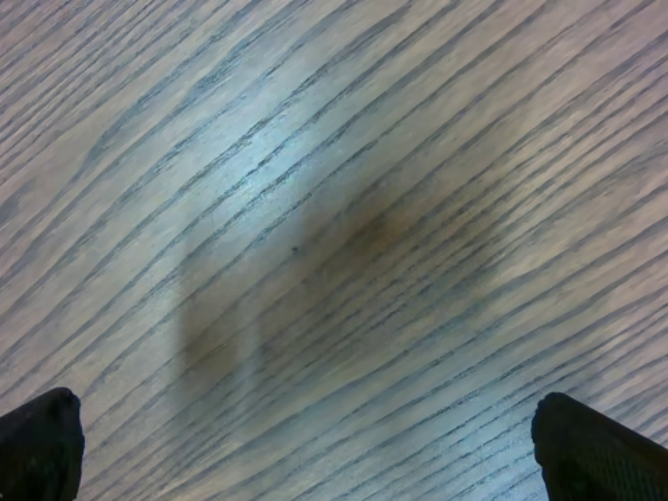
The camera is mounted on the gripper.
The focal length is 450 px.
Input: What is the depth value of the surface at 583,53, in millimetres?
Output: 150 millimetres
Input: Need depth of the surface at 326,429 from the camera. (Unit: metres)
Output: 0.167 metres
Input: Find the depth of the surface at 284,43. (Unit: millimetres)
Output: 148 millimetres
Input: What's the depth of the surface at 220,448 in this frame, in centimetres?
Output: 16.7 centimetres
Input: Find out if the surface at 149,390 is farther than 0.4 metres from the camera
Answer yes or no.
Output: no
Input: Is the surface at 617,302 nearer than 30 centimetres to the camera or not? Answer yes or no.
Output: yes
